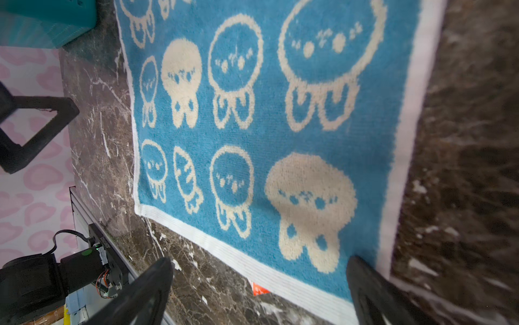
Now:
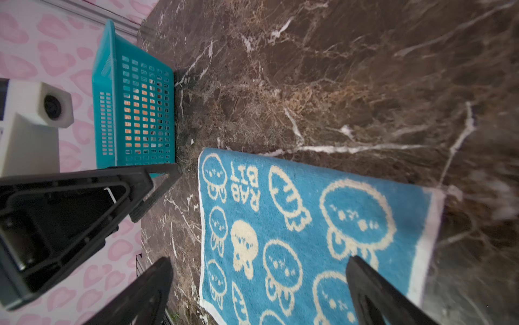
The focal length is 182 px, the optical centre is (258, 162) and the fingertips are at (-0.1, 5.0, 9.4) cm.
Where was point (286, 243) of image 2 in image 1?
[238, 14]
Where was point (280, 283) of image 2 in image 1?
[233, 90]
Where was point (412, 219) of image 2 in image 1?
out of view
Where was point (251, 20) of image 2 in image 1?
out of view
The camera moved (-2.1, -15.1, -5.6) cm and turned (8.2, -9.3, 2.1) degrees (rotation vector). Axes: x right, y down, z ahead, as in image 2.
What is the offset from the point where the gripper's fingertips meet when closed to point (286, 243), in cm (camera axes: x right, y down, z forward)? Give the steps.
Same point in image 1: (238, 14)
Lens distortion: small
Corrected for the turn = (238, 14) rotated by (-8.2, 9.3, -2.1) degrees = (264, 54)
Parallax in y = 54 - 243 = -189 px
Pixels from centre = 54 - 162 = -108 px
Depth = (focal length · move down - pixels from centre · move ahead) / parallax = (182 · (-15.1) - (-108) · (-5.6)) / (-189) = (-2748.2 - 604.8) / (-189) = -3353 / (-189) = 17.7 cm
Right of the camera ≈ 2.8 cm
Down from the camera ≈ 7.4 cm
Offset = (right, down, depth) - fingertips = (2.8, 7.4, 17.7) - (-0.1, 5.0, 9.4) = (2.9, 2.4, 8.3) cm
Between the fingers? no
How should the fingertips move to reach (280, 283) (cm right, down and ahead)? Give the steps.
Same point in image 1: (233, 90)
Lens distortion: small
Corrected for the turn = (233, 90) rotated by (-8.2, 9.3, -2.1) degrees = (261, 120)
Parallax in y = 120 - 283 = -163 px
Pixels from centre = 120 - 162 = -42 px
Depth = (focal length · move down - pixels from centre · move ahead) / parallax = (182 · (-15.1) - (-42) · (-5.6)) / (-163) = (-2748.2 - 235.2) / (-163) = -2983.4 / (-163) = 18.3 cm
Right of the camera ≈ 2.2 cm
Down from the camera ≈ 11.4 cm
Offset = (right, down, depth) - fingertips = (2.2, 11.4, 18.3) - (-0.1, 5.0, 9.4) = (2.3, 6.4, 8.9) cm
Between the fingers? no
